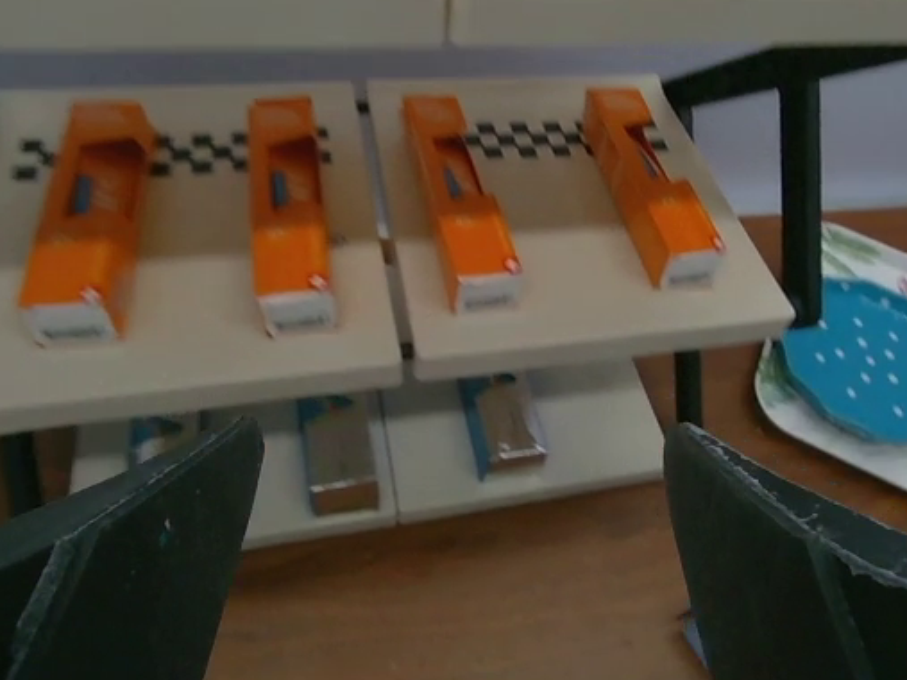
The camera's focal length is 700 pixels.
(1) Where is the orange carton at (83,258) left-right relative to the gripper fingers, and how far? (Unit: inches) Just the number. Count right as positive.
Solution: -7.5
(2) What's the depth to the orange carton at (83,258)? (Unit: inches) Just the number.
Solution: 13.0
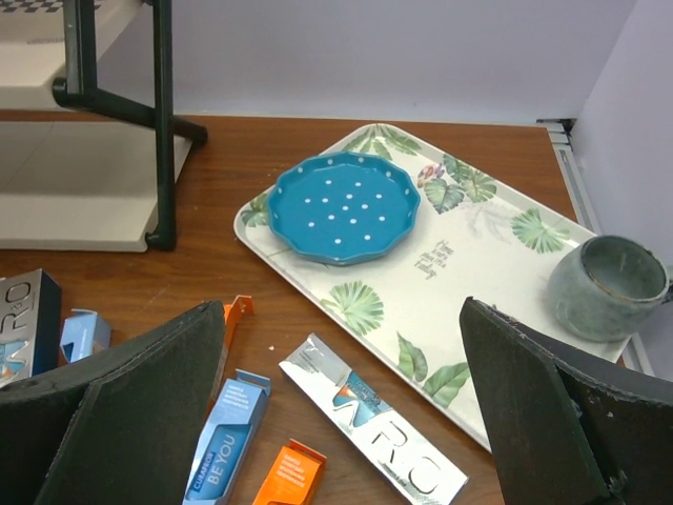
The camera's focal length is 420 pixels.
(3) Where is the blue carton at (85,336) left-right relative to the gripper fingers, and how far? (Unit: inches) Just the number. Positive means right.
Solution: -10.3
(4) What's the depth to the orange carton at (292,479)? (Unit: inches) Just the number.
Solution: 13.3
